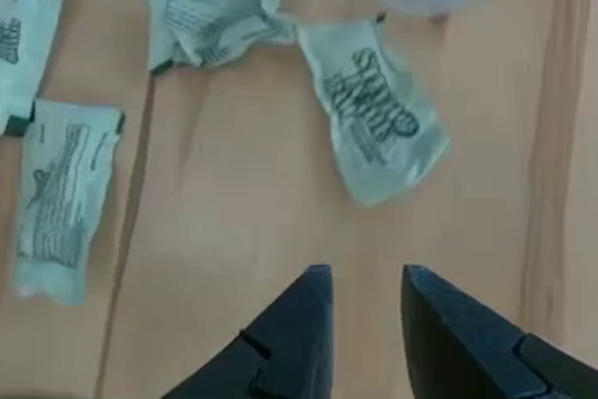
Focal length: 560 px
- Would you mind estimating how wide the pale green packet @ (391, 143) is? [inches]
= 1.1
